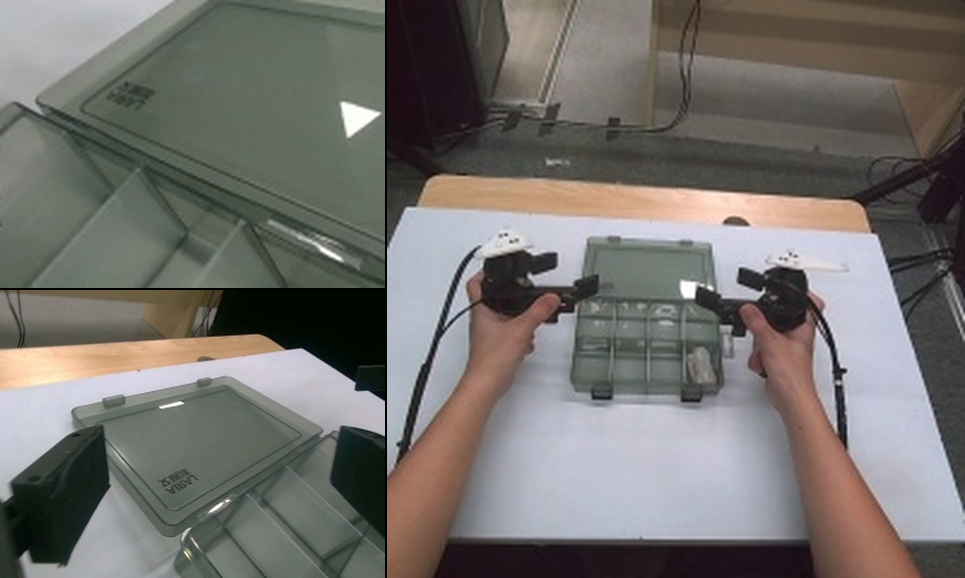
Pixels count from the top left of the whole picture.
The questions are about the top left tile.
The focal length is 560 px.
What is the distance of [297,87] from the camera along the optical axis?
24.9 cm

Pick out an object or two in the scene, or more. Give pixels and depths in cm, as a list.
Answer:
- empty dividers [133, 278]: 20.4 cm
- lid [325, 115]: 23.1 cm

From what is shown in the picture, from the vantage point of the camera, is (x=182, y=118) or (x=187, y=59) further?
(x=187, y=59)

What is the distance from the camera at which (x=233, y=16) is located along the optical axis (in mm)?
302

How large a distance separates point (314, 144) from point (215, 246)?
0.190 ft

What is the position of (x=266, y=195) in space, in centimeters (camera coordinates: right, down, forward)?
(2.9, 2.0, 21.5)

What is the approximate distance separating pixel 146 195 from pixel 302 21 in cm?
13.6

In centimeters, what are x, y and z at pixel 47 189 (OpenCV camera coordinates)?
(-6.0, 1.9, 23.8)

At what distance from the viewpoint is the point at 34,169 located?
0.248 metres

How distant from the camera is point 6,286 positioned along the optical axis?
21.9cm

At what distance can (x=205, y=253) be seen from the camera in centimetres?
20.8

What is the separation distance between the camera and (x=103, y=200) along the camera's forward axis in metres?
0.244

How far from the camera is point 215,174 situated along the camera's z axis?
0.764 feet

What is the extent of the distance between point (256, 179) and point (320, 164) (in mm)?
26

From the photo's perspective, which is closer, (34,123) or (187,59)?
(34,123)

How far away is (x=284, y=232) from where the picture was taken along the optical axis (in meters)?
0.149

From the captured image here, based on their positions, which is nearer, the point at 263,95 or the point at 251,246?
the point at 251,246

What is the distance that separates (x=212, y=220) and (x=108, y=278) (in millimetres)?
41
